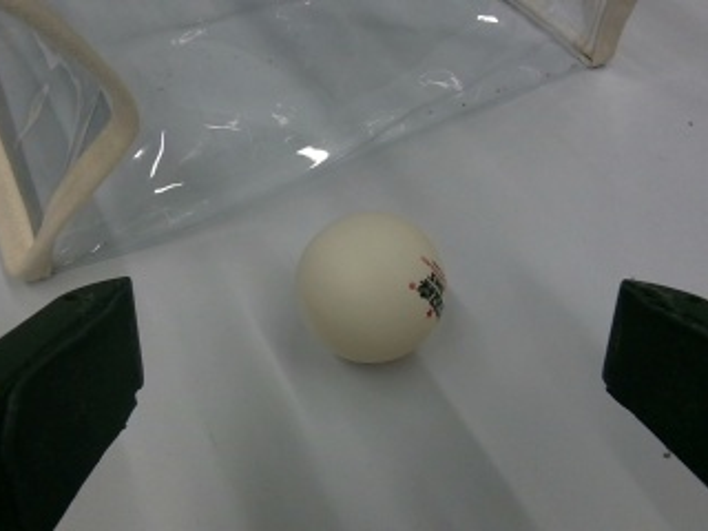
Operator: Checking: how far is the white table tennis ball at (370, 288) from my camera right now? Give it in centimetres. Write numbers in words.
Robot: Eleven centimetres
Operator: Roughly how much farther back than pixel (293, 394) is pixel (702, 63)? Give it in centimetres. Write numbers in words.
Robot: Nine centimetres
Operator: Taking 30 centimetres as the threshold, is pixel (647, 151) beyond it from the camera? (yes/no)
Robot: No
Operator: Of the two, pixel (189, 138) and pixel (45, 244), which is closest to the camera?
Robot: Pixel (45, 244)
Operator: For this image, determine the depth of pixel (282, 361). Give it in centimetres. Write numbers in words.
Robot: Fourteen centimetres
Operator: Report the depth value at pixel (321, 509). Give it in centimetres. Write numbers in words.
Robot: Twelve centimetres
